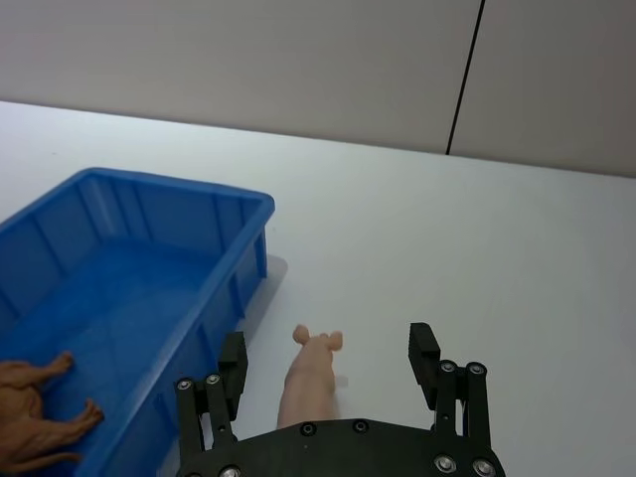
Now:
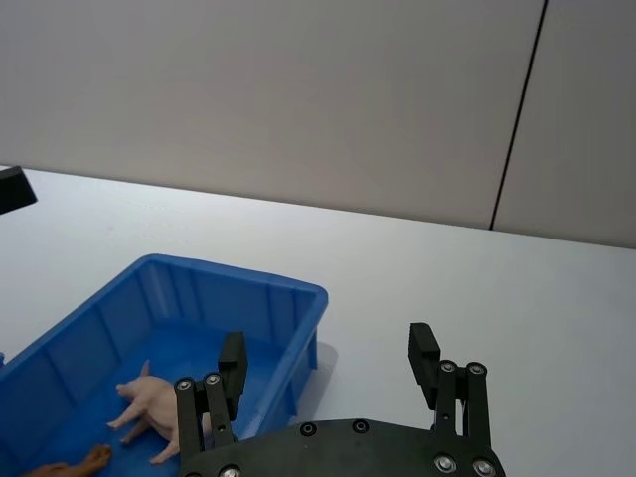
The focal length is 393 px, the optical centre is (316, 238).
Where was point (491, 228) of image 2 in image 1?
[447, 152]
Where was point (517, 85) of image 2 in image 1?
out of view
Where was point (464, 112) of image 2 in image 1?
[420, 29]
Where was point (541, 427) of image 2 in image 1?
[475, 322]
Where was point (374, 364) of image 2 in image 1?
[323, 273]
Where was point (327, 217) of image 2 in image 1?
[283, 143]
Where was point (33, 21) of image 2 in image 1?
out of view
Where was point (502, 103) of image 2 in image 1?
[458, 19]
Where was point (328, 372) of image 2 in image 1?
[277, 281]
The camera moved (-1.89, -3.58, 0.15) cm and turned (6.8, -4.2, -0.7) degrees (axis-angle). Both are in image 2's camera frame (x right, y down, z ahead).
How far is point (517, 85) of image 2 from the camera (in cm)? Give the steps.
Match in image 1: out of view, so can't triangulate
Depth by eye ≈ 42.9 cm
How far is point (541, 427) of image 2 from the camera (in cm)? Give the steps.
Match in image 1: (475, 322)
Lens distortion: small
Without the rotation = (475, 322) rotated by (-6.8, 4.2, 0.7) degrees = (514, 378)
Parallax in y = 378 − 427 = -49 px
Pixels from centre = 378 − 238 = 140 px
Depth = (focal length × move down − pixels from centre × move ahead) ÷ parallax = (393 × (-3.58) − 140 × 0.15) ÷ (-49) = (-1406.94 − 21) ÷ (-49) = -1427.94 ÷ (-49) = 29.1 cm
